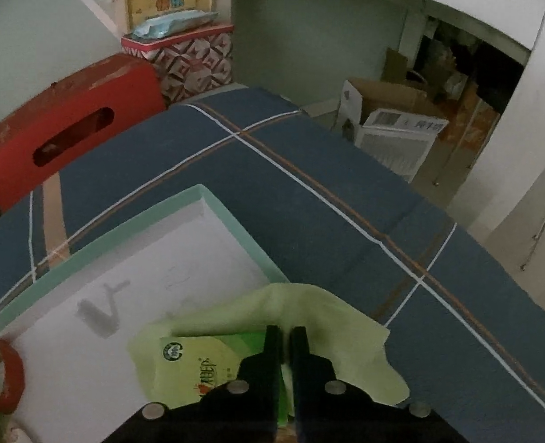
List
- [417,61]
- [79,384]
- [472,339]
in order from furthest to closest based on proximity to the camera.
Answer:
[417,61] → [472,339] → [79,384]

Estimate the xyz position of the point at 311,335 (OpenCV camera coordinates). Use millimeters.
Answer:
(19, 53, 120)

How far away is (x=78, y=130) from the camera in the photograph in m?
0.334

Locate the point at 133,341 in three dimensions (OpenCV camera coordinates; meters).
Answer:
(-0.084, 0.068, 0.135)

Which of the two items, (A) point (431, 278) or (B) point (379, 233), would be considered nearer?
(A) point (431, 278)

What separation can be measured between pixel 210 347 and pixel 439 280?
164 millimetres

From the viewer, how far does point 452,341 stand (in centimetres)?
14.2

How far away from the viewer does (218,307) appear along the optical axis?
134mm

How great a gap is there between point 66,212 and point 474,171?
472 millimetres

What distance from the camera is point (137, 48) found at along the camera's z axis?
40.4 centimetres

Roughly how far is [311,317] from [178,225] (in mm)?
119

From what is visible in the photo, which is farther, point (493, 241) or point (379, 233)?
point (493, 241)

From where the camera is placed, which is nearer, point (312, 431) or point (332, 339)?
point (312, 431)

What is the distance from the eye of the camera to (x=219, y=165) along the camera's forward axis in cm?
24.2

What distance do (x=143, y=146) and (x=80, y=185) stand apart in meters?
0.081

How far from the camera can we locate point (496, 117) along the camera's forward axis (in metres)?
1.004

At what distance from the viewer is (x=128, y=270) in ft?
0.562

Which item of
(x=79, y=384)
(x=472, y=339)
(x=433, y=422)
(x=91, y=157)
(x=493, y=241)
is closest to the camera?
(x=433, y=422)

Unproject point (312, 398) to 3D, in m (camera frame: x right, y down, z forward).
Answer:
(0.012, 0.051, 0.067)

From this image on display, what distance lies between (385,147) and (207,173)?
0.420 metres

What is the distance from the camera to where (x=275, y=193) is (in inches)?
8.55

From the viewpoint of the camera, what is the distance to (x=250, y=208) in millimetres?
207

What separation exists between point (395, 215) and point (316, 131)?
0.429 ft
